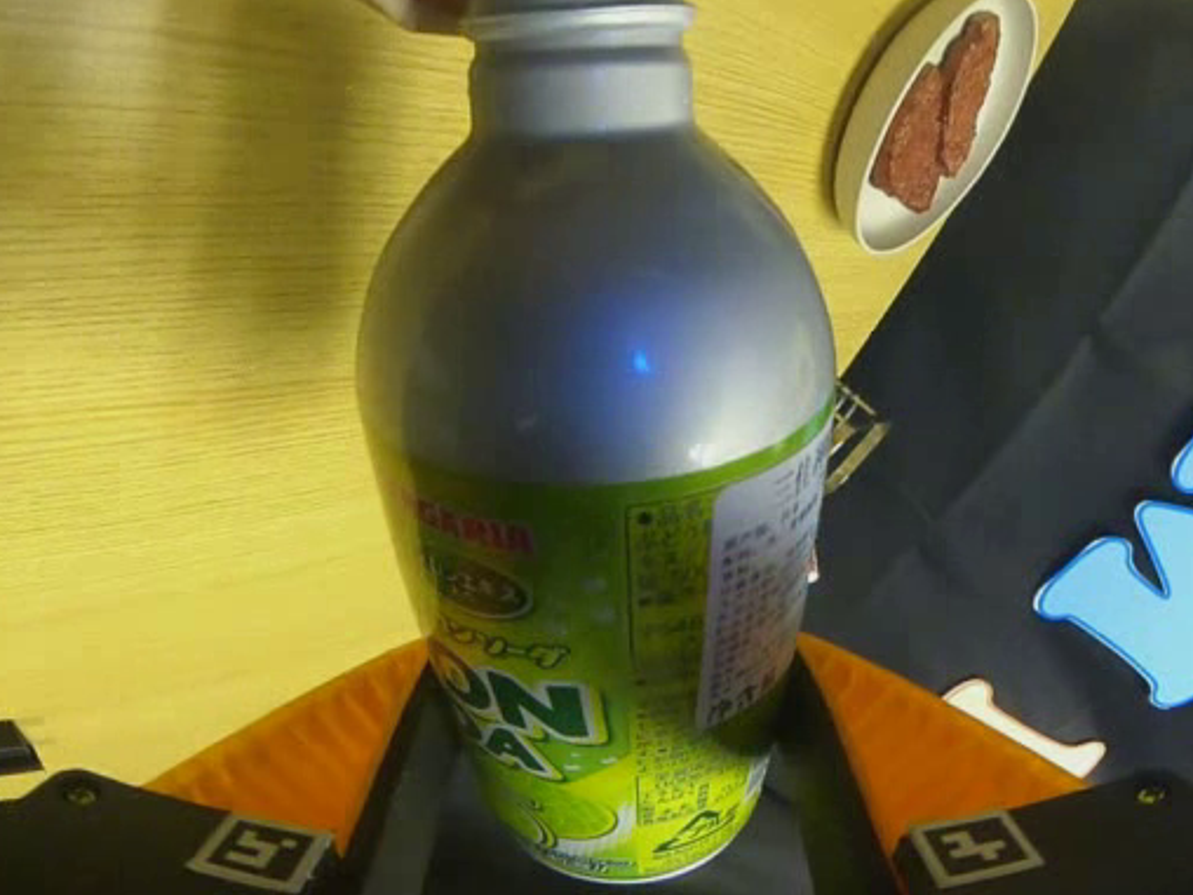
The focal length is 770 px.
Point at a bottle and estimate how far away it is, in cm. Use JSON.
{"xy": [592, 327], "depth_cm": 7.6}
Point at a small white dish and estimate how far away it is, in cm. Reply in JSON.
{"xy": [884, 226], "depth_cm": 46.3}
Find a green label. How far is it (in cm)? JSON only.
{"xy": [614, 597], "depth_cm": 8.7}
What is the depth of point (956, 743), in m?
0.094
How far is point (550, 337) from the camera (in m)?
0.076
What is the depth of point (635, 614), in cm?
8.8
